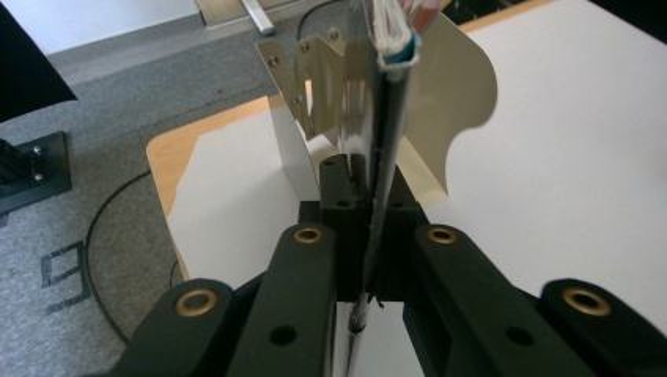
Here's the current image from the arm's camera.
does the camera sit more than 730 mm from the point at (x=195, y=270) nope
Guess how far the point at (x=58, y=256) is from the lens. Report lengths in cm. Roughly 104.4 cm.
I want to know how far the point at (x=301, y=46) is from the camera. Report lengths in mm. Somewhere near 307 mm.
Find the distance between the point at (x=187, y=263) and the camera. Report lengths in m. Somewhere near 0.362 m.
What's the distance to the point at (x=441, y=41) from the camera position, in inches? The depth is 12.2 in.
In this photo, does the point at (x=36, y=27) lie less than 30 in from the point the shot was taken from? nope
